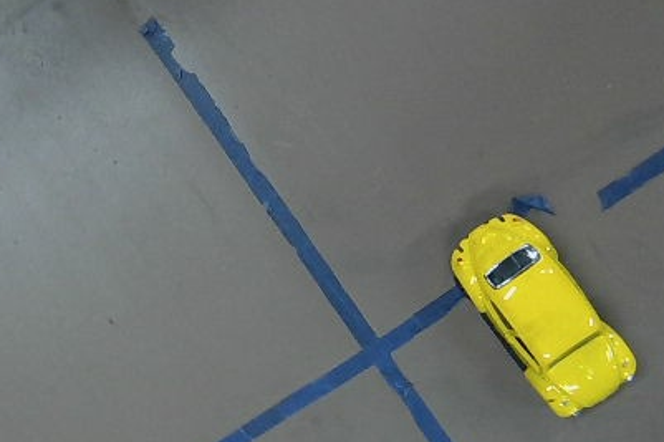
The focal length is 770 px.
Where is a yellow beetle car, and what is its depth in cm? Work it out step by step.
Location: (572, 356)
Endpoints: (477, 227), (604, 398)
Size in pixels = sqrt((604 - 477)^2 + (398 - 227)^2) = 213 px
Actual size ≈ 10.5 cm
Depth = focal length * actual size / size in pixels = 770 * 10.5 / 213 = 38.0 cm
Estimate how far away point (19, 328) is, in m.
0.427
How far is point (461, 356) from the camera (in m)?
0.405
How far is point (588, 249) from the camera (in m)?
0.391
